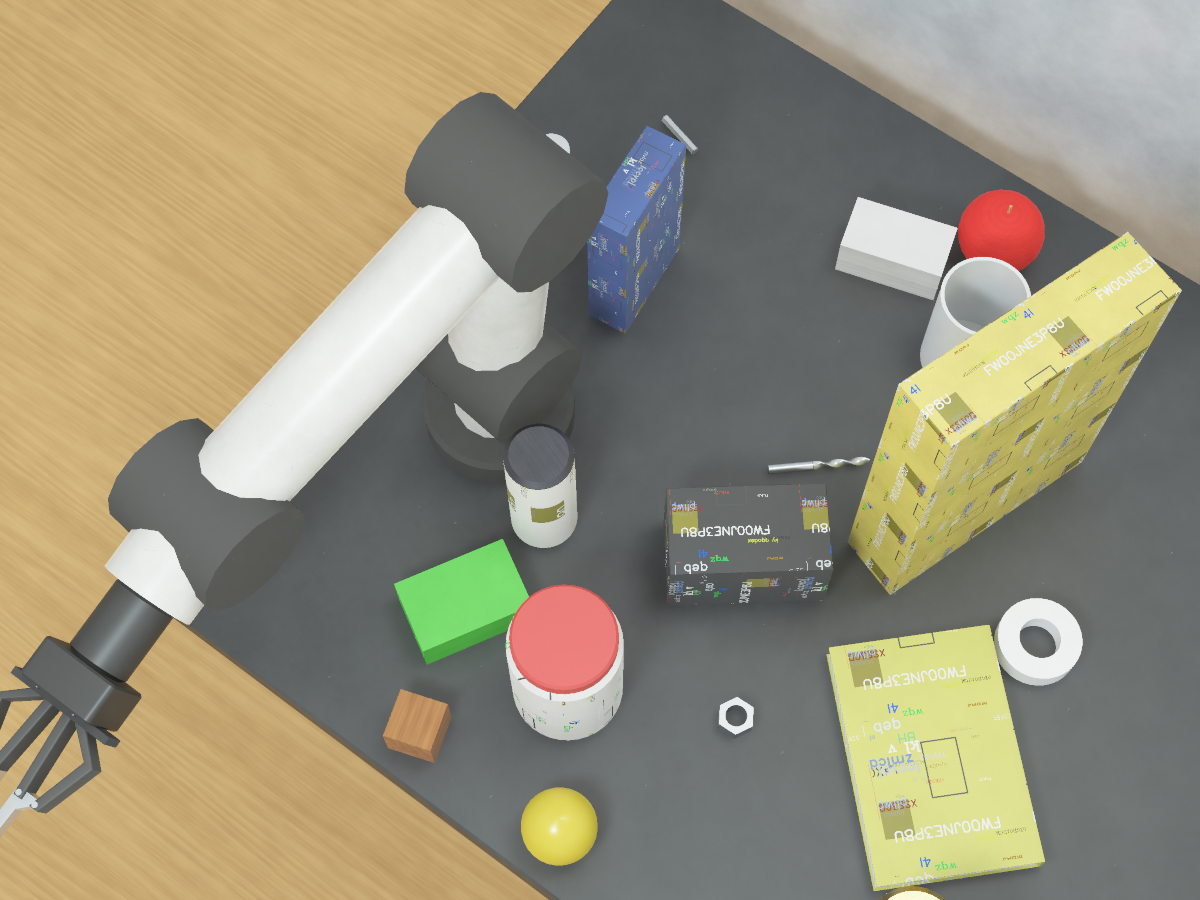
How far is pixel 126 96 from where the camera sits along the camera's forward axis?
8.342ft

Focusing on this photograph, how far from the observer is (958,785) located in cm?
144.1

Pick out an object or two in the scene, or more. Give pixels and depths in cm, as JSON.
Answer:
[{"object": "jar", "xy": [565, 662], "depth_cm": 135.9}]

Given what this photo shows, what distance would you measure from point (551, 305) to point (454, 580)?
0.27 meters

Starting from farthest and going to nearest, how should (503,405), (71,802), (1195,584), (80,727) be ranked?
(71,802) > (1195,584) > (503,405) > (80,727)

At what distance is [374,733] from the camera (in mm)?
1479

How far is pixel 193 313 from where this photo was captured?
241.7 centimetres

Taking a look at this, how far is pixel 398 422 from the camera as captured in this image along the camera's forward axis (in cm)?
158.1

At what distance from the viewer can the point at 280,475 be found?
1318mm

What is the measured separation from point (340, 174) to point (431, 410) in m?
1.02

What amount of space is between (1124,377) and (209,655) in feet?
4.01

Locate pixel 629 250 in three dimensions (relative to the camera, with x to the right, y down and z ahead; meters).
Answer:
(0.023, -0.154, 1.487)

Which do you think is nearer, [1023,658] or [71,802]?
[1023,658]

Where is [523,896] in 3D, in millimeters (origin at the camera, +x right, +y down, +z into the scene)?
(-85, 494, 2131)

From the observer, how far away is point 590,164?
65.97 inches

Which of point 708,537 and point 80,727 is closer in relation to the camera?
point 80,727

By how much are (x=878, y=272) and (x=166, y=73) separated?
1291 millimetres

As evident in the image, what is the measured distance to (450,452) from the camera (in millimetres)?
1535
